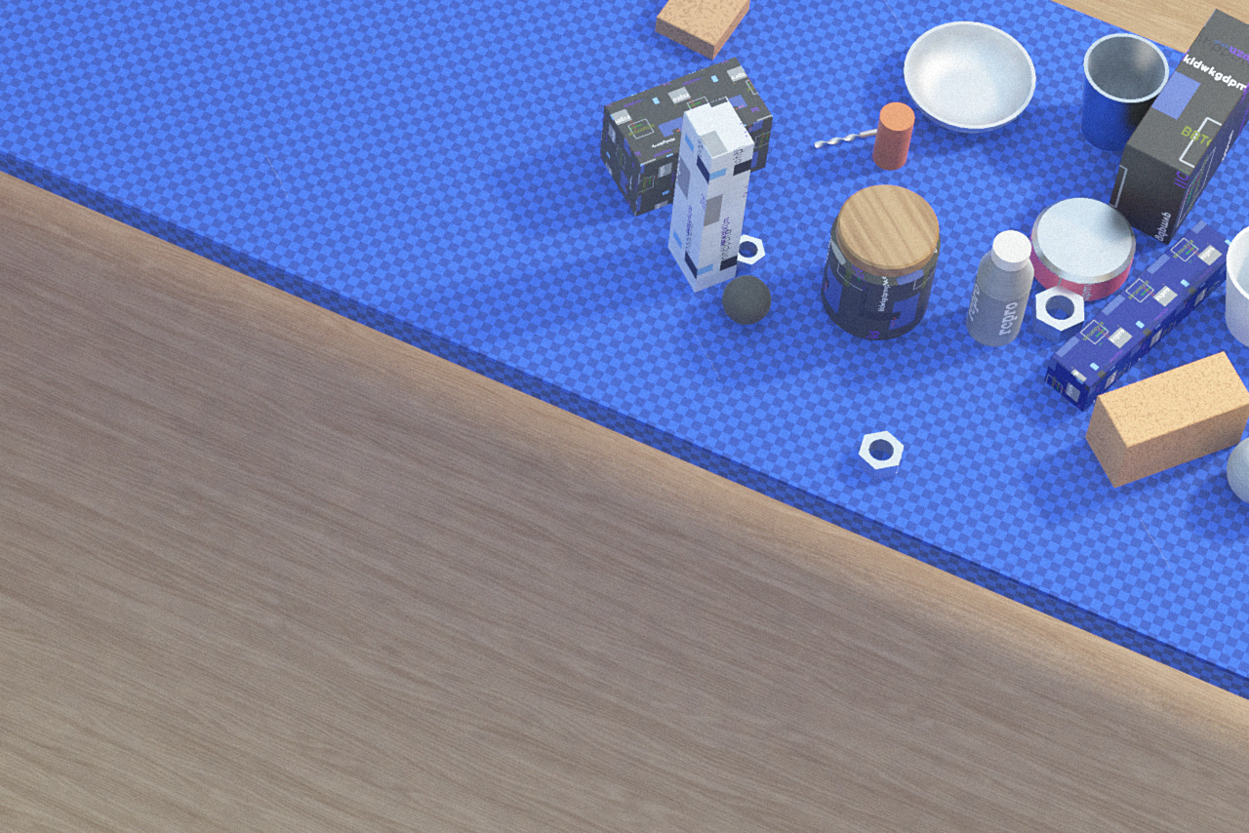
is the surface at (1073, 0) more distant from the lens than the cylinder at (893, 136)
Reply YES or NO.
YES.
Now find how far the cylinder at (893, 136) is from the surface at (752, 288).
19 cm.
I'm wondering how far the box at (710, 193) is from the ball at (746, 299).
11 cm.
